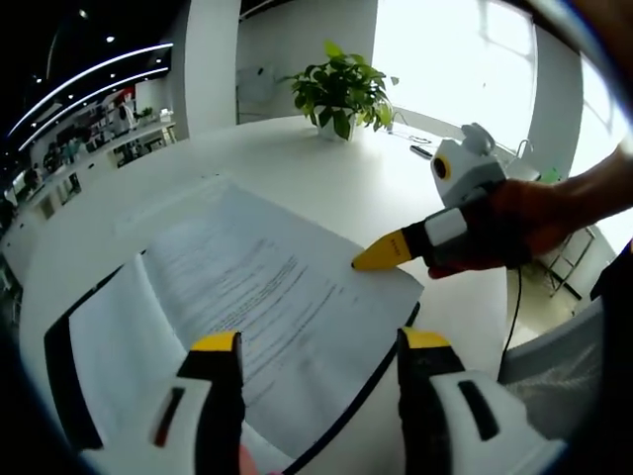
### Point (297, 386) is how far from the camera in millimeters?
~129 mm.

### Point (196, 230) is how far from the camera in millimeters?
~258 mm.

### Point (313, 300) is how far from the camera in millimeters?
~191 mm.

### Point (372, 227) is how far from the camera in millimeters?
~305 mm.

